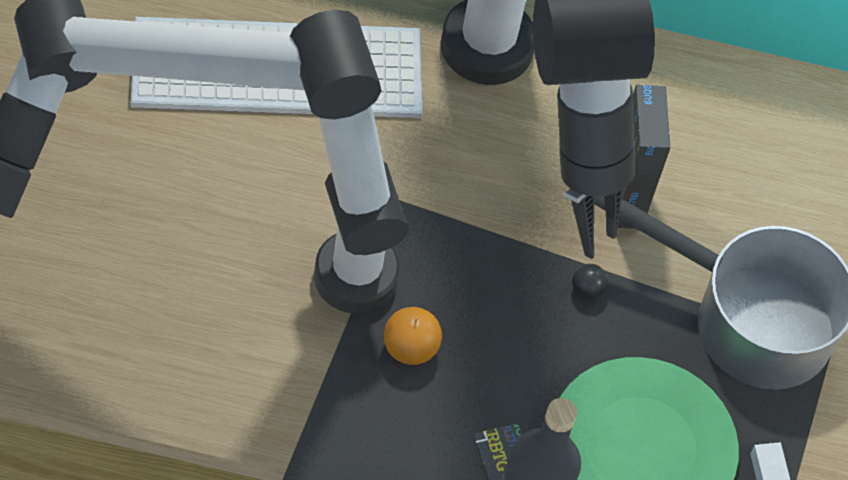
At what distance from the camera does the ball located at column 590, row 281 appear?
(1) 6.14 metres
(2) 2.70 metres
(3) 4.07 metres
Answer:
(2)
Distance from the surface at column 404, row 349 to the ball located at column 590, row 281?
(1) 0.24 metres
(2) 0.15 metres
Answer:
(1)
Looking at this photo, what's the depth of the pot located at column 763, row 300?
(1) 2.75 metres
(2) 1.62 metres
Answer:
(1)
Find the depth of the surface at column 564, row 210.
(1) 1.69 metres
(2) 2.79 metres
(3) 1.02 metres
(4) 0.62 metres
Answer:
(2)
How far is the surface at column 366, row 145 from where the picture was taken?
(1) 21.19 metres
(2) 2.41 metres
(3) 10.27 metres
(4) 4.98 metres
Answer:
(2)
Distance of the pot located at column 763, row 300 relative to the surface at column 708, row 333?
(1) 0.10 metres
(2) 0.16 metres
Answer:
(1)
Would you say the surface at column 301, row 469 lies more than 6 metres from where the camera is?
(1) No
(2) Yes
Answer:
(1)
